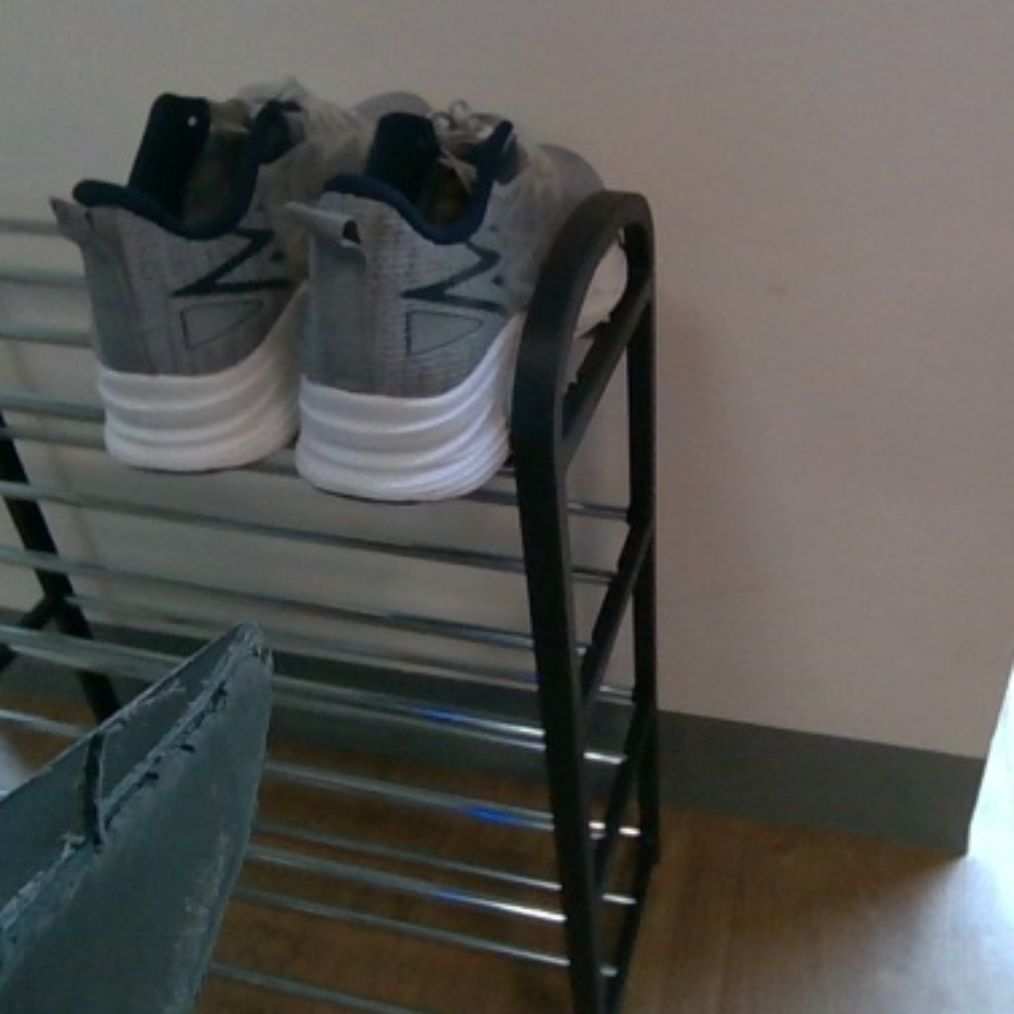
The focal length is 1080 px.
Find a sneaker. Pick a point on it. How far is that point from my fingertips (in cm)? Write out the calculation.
Where the fingertips would meet: pixel (711, 662), depth ≈ 10.0 cm
Sneaker: pixel (431, 240), depth ≈ 37.8 cm
Ahead = object depth − fingertip depth = 37.8 − 10.0 = 27.8 cm
Right of the fingertips ≈ -7.7 cm
Down from the fingertips ≈ -8.6 cm
Distance = √(ahead² + right² + down²) = √(27.8² + (-7.7)² + (-8.6)²) = 30.1 cm
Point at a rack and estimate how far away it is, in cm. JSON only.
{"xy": [445, 886], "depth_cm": 83.9}
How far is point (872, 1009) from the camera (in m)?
0.770
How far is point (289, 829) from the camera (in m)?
0.863
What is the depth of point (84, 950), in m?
0.071
